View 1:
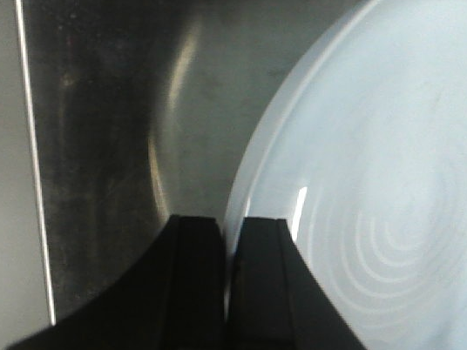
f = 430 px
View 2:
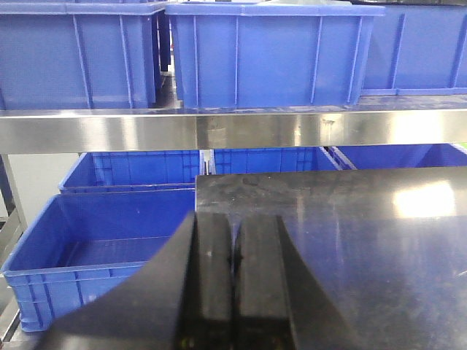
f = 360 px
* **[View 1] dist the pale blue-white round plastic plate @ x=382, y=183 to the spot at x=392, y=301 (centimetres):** 4.8
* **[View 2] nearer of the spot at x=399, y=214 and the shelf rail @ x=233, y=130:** spot at x=399, y=214
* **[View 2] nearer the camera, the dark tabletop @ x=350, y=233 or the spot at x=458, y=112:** dark tabletop @ x=350, y=233
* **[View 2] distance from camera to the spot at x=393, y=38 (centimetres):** 60.9
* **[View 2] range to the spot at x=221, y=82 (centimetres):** 57.6
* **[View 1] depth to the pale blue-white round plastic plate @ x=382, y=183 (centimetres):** 15.3
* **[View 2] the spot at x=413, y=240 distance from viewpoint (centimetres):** 45.9
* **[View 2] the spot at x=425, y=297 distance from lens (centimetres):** 37.0
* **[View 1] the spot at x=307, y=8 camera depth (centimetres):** 20.3
